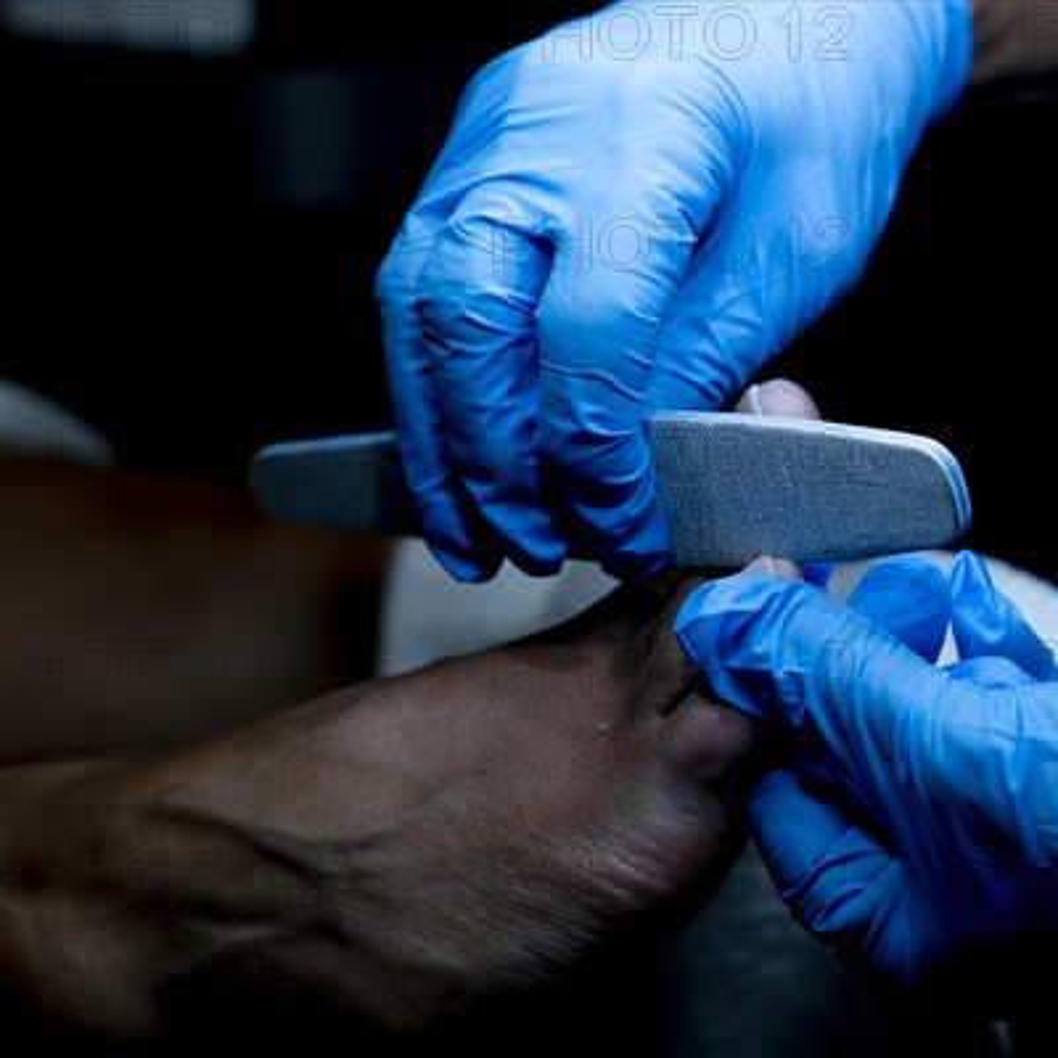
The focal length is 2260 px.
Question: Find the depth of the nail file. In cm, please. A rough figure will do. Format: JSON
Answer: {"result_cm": 60}

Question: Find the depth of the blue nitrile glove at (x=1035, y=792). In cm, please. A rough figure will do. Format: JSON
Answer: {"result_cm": 54}

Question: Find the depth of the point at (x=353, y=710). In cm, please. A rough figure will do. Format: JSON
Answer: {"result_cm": 65}

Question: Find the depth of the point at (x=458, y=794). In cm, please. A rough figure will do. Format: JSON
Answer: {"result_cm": 63}

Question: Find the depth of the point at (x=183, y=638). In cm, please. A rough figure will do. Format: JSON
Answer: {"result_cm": 71}

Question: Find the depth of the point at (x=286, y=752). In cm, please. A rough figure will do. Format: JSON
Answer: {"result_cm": 65}

